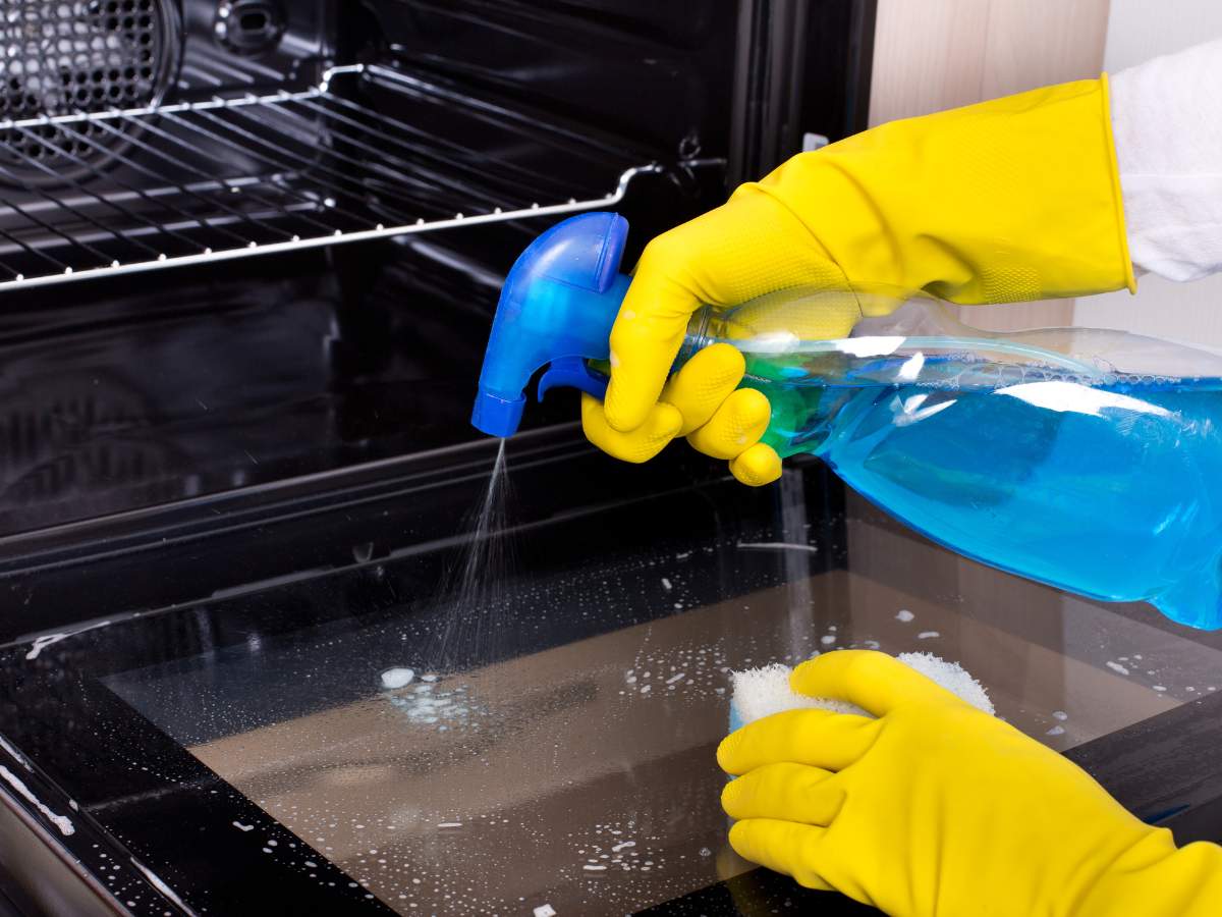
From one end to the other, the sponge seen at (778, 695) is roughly 101 mm.
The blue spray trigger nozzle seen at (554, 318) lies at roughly 821 mm from the camera.
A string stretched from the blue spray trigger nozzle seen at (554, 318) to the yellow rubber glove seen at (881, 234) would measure 157 mm.
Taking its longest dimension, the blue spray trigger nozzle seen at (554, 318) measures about 97 mm.
